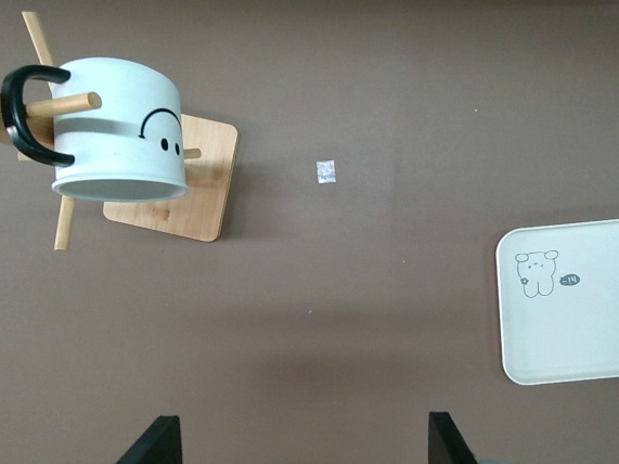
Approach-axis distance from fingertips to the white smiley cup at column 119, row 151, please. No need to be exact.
~0.13 m
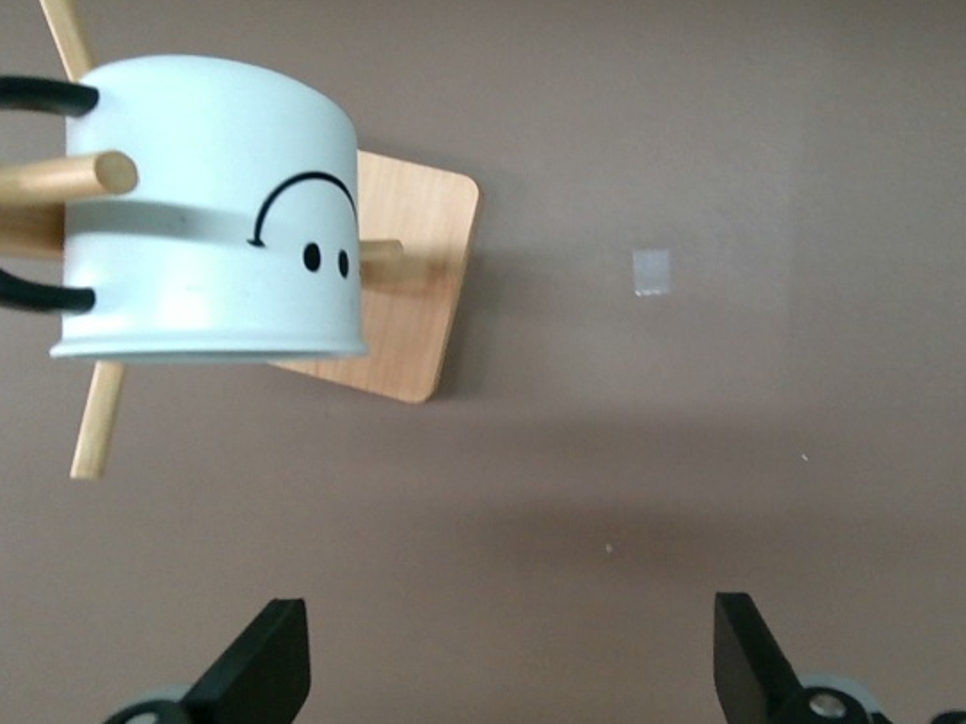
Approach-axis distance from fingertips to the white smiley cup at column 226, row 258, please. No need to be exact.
~0.04 m
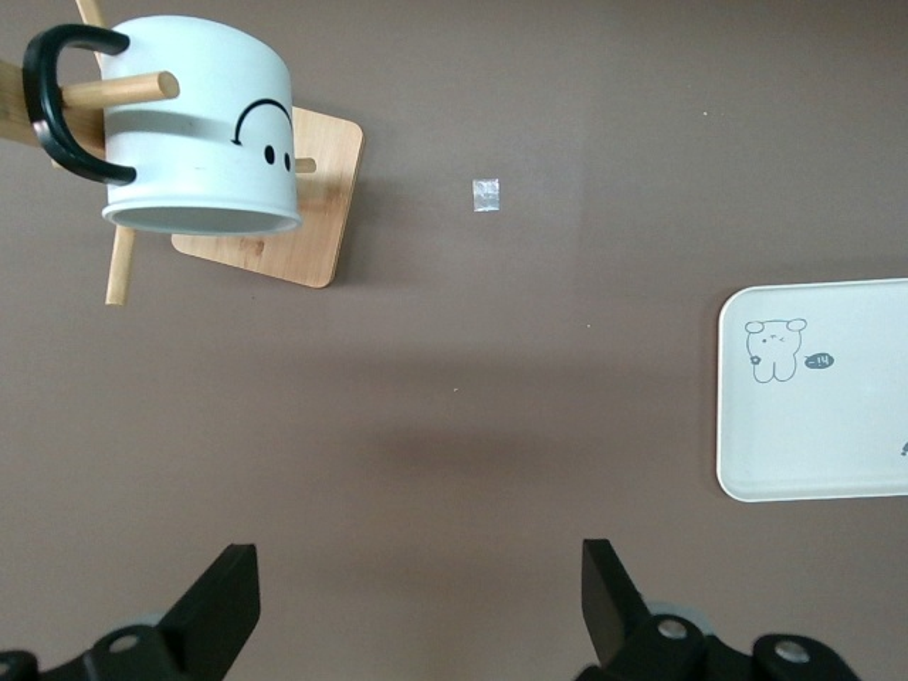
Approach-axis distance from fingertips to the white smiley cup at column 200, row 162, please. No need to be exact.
~0.09 m
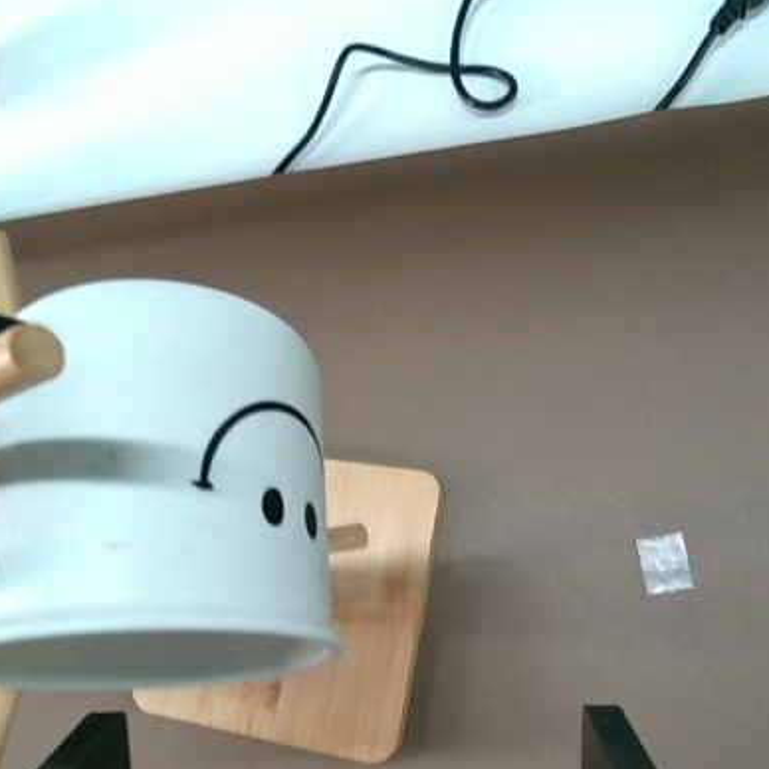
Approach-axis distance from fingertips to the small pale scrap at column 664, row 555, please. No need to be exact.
~0.24 m
